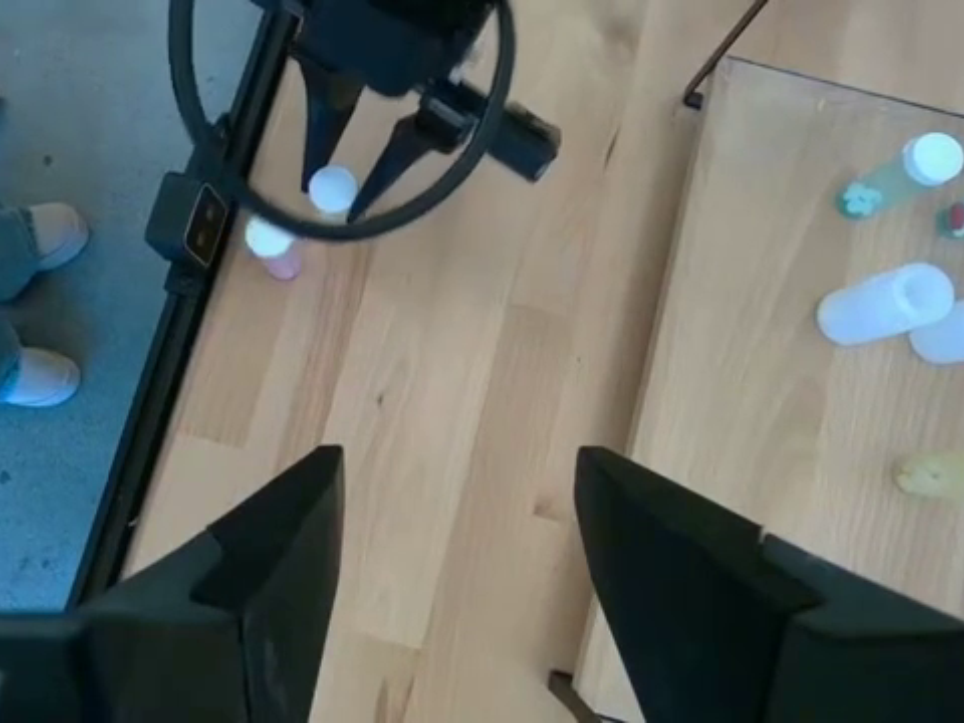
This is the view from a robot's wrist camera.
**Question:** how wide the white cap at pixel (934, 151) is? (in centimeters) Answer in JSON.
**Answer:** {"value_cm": 2.9}

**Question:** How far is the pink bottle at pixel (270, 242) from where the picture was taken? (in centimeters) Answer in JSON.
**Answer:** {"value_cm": 37.6}

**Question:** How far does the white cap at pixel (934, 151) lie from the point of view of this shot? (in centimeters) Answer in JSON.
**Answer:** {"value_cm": 33.9}

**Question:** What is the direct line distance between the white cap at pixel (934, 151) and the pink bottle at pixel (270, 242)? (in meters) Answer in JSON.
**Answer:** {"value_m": 0.360}

